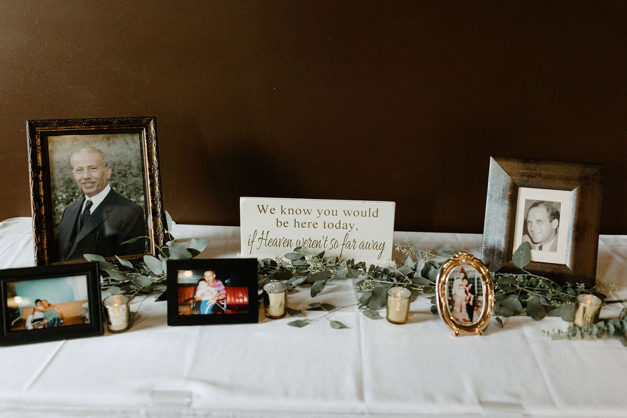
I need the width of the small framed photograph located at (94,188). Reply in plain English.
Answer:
Close to 0.26 meters.
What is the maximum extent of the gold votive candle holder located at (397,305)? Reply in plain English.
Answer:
Best guess, 0.07 meters.
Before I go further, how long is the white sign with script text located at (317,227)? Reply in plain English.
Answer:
Probably 0.31 meters.
